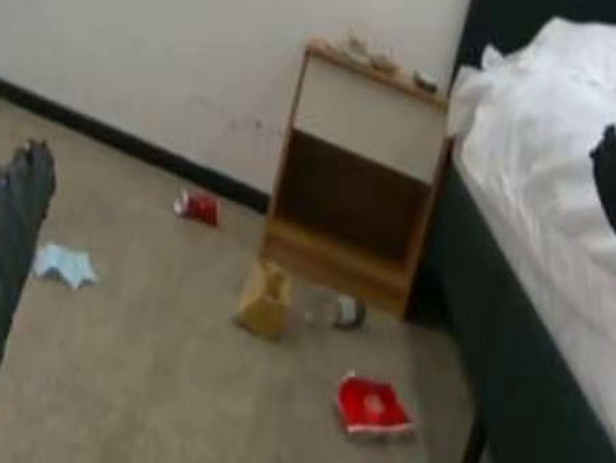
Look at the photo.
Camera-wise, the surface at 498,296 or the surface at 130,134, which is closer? The surface at 498,296.
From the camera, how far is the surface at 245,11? Approx. 1.92 metres.
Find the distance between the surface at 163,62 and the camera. Approx. 1.96 metres.
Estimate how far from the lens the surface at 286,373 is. Approx. 1.30 metres.
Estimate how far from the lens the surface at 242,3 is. Approx. 1.92 metres.
